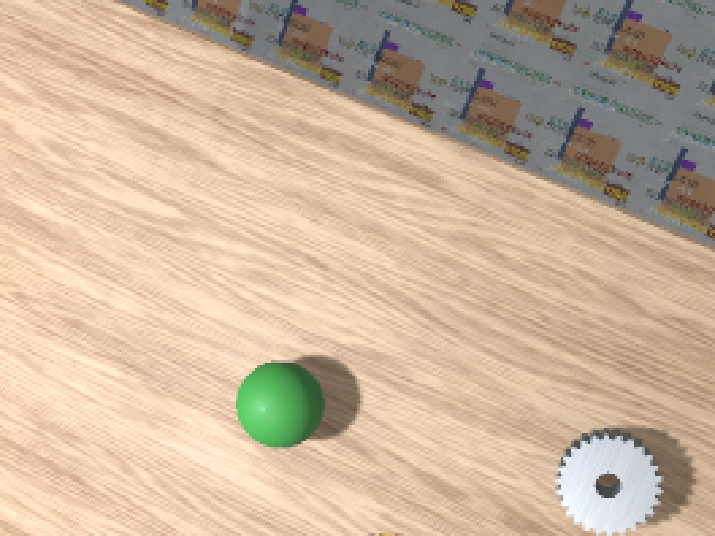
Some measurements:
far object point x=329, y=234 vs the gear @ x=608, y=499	Point x=329, y=234
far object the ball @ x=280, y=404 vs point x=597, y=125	Point x=597, y=125
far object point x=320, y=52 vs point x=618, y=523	Point x=320, y=52
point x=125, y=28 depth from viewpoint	41.0 cm
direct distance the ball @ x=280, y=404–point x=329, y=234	8.5 cm
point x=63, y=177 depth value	41.8 cm
